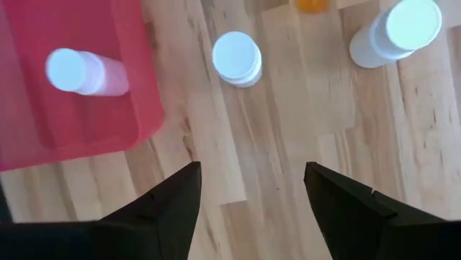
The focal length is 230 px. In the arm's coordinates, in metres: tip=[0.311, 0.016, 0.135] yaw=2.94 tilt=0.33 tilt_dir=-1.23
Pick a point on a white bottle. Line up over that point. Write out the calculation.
White bottle: at (405, 27)
Spot straight below the gripper: (269, 137)
Error right in the image ~ 0.097 m
Error up in the image ~ 0.085 m
Image right, in the arm's axes = (cos(yaw), sin(yaw)) = (cos(2.94), sin(2.94)) = (-0.980, 0.200)
Image up, in the arm's axes = (-sin(yaw), cos(yaw)) = (-0.200, -0.980)
Move = error right * image right + error up * image up = 0.097 * (-0.980, 0.200) + 0.085 * (-0.200, -0.980) = (-0.112, -0.064) m
Target = tip + move = (0.311, 0.016) + (-0.112, -0.064) = (0.199, -0.048) m
Distance to move = sqrt((-0.112)**2 + (-0.064)**2) = 0.129 m
Lined up before the move (within 0.02 m)? 0.129 >= 0.02, so no
